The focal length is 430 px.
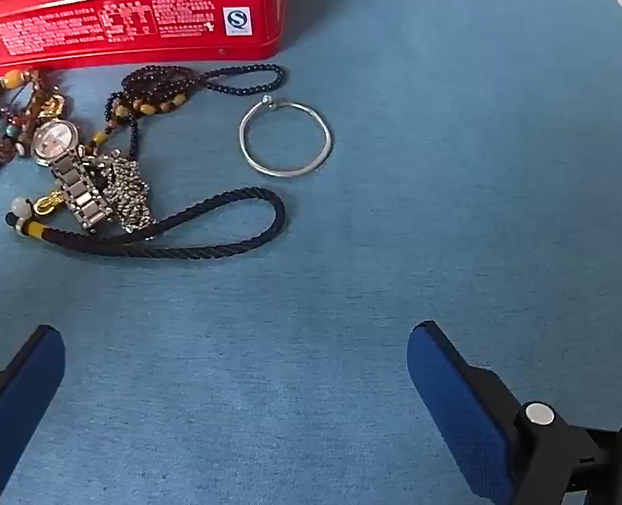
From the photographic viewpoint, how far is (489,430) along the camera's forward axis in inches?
2.89

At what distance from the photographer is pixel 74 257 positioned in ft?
0.561

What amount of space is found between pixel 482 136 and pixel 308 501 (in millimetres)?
194

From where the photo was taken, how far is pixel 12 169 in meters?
0.191

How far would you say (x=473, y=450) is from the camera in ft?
0.256

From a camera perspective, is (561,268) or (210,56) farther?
(210,56)

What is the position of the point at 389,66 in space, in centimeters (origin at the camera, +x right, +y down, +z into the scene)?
(5.0, -10.9, 23.5)

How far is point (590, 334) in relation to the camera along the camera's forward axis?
16.7cm

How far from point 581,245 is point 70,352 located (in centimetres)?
24.4

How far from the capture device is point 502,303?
173 mm

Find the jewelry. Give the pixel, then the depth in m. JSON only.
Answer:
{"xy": [71, 147], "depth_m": 0.194}

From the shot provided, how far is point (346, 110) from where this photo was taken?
21.6 cm

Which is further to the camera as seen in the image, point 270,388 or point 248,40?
point 248,40

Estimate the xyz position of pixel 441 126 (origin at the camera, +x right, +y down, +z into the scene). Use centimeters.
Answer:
(7.2, -6.5, 21.5)

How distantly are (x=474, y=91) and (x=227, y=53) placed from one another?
151mm

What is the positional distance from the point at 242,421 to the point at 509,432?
103 mm

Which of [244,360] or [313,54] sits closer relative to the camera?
[244,360]

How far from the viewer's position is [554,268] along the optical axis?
7.12 inches
